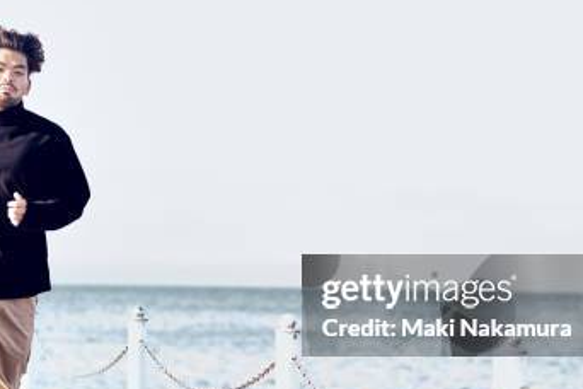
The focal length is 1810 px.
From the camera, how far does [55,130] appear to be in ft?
29.5

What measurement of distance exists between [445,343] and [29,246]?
2.09m

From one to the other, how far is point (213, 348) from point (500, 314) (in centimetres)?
6952

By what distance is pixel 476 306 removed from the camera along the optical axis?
8079mm

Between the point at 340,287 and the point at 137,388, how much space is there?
2952mm

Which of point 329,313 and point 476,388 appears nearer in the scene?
point 329,313

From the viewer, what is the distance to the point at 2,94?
8.83 m

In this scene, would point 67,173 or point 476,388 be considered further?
point 476,388

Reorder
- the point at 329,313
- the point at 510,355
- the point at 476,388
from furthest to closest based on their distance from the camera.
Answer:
the point at 476,388 → the point at 329,313 → the point at 510,355

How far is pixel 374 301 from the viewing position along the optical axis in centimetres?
851

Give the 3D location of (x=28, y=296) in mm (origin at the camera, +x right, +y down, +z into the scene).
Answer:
(-1301, 502, 8912)

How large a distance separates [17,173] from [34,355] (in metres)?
4.77

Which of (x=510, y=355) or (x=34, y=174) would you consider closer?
(x=510, y=355)

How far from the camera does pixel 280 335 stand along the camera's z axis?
30.4 feet

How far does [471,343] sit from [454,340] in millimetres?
152

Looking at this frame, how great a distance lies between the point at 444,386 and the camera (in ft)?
175

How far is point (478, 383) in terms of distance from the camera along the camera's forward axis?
56.4 meters

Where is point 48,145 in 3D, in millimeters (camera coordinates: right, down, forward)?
(-1198, -240, 8899)

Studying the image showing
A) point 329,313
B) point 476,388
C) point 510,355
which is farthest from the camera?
point 476,388

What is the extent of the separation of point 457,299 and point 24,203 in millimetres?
2084

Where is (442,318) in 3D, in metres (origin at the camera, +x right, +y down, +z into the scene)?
(0.67, 0.55, 8.04)

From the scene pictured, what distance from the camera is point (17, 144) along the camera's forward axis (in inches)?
347

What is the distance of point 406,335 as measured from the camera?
8.18 m
